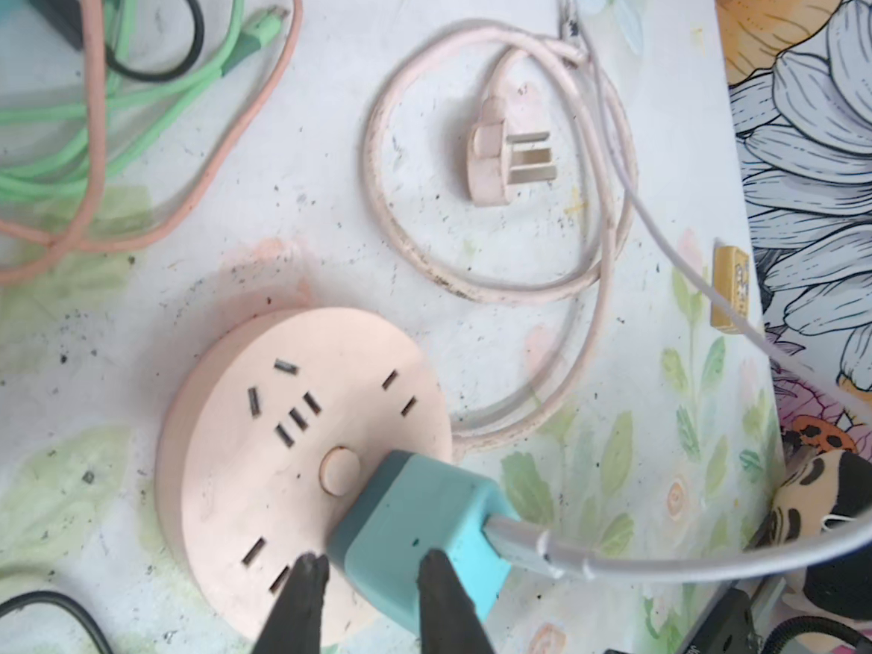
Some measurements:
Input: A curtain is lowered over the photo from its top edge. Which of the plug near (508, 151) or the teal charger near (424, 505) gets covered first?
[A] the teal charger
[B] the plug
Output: [B] the plug
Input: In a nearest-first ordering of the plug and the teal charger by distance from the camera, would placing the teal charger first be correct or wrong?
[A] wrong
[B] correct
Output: [B] correct
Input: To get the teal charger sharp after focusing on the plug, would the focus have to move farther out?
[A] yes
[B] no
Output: [B] no
